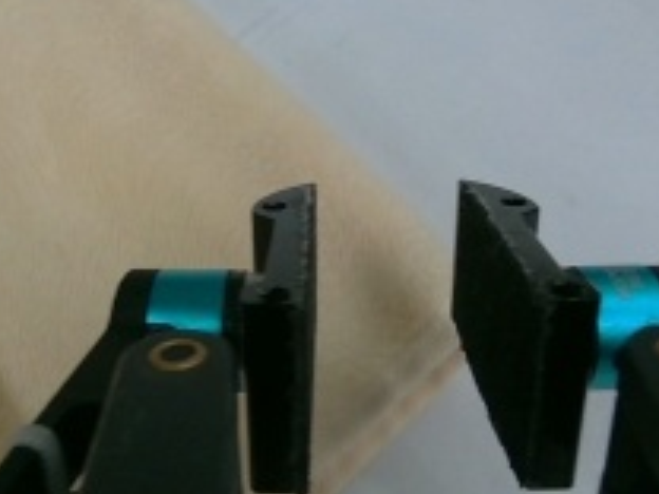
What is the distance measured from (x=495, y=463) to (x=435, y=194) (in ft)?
0.194

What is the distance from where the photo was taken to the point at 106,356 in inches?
2.91

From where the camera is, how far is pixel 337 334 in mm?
146

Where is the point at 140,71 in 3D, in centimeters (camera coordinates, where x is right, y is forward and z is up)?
(-4.8, 17.1, 4.4)

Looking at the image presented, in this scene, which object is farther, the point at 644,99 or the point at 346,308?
the point at 644,99

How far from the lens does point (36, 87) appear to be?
0.557 feet

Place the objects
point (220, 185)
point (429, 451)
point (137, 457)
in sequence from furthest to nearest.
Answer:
point (220, 185) → point (429, 451) → point (137, 457)

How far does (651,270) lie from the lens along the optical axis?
82 mm

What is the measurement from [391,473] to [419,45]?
10.3cm

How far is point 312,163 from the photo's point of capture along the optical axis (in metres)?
0.161

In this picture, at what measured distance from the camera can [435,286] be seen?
0.151 m

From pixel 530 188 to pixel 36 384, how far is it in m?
0.117

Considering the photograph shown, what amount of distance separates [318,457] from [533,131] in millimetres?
91

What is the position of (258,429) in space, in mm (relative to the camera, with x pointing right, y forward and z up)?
(-8, 77, -20)

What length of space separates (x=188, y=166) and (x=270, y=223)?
72 millimetres

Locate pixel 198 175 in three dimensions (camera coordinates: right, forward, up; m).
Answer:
(-0.031, 0.160, 0.017)

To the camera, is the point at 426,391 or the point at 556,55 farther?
the point at 556,55

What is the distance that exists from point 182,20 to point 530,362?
0.137m

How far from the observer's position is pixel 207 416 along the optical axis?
0.061 meters

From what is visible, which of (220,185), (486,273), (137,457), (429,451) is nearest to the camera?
(137,457)

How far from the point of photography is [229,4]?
0.589 feet

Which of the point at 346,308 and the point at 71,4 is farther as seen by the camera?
the point at 71,4

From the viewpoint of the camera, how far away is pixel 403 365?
144 millimetres
